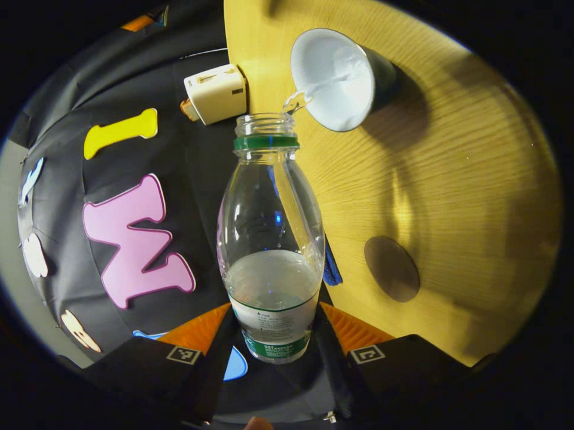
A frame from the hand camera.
Input: For this image, is the spot at (139, 238) less than 30 cm away from the camera?
A) No
B) Yes
Output: A
Input: Of the spot at (268, 271) and the spot at (275, 79), which has the smaller depth?
A) the spot at (268, 271)
B) the spot at (275, 79)
Output: A
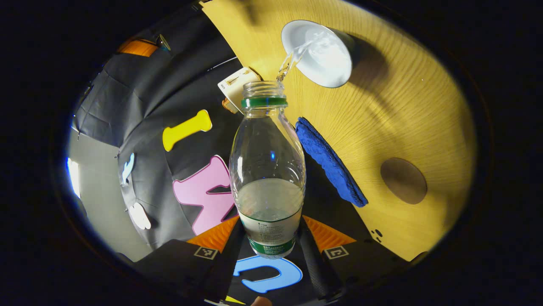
Input: For this image, is the spot at (278, 97) less than 5 cm away from the camera?
A) Yes
B) No
Output: B
Input: Of the folded blue towel located at (328, 161) and the spot at (194, 113), which has the smaller depth?
A) the spot at (194, 113)
B) the folded blue towel located at (328, 161)
Output: B
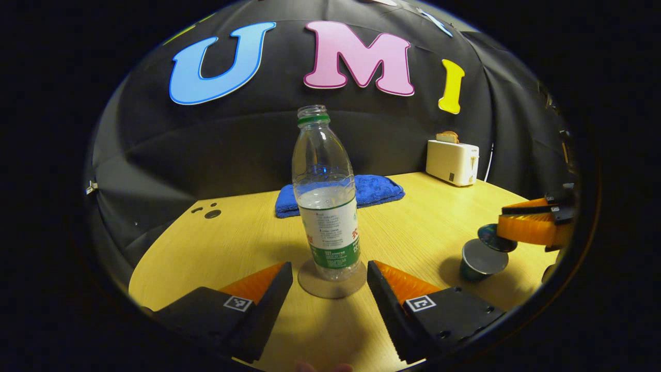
Input: For this image, is the round grey coaster located at (331, 286) less than 8.6 cm away from the camera?
A) Yes
B) No
Output: B
Input: Of the round pale wooden table located at (428, 227) and the green-and-white label located at (332, 231), which has the smaller depth?
A) the green-and-white label
B) the round pale wooden table
Output: A
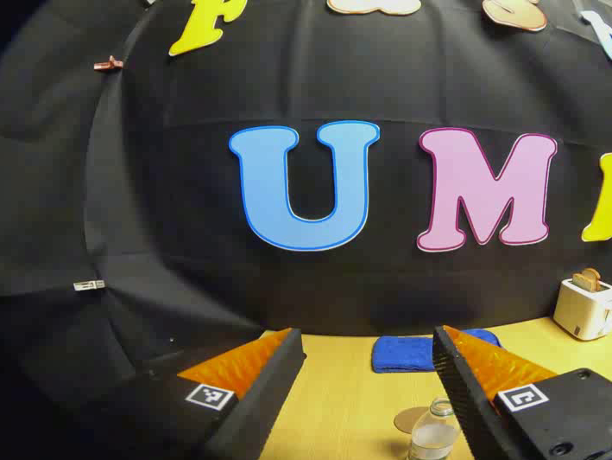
Input: For this image, is the spot at (312, 64) less than 40 cm away from the camera?
A) Yes
B) No
Output: B
